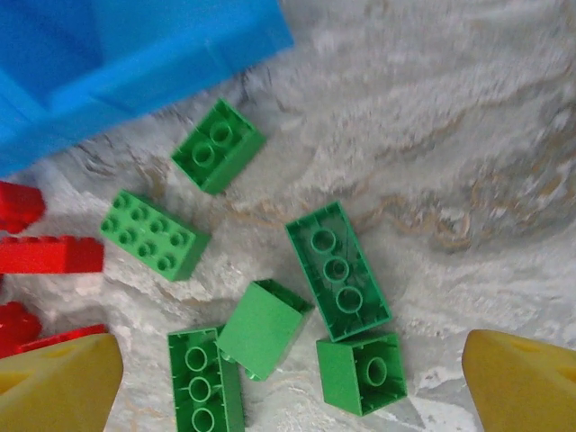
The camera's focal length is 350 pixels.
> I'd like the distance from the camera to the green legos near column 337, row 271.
Somewhere near 0.194 m.
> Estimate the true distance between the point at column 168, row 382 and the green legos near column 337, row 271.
The distance is about 0.127 m.
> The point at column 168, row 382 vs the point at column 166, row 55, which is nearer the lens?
The point at column 166, row 55 is nearer.
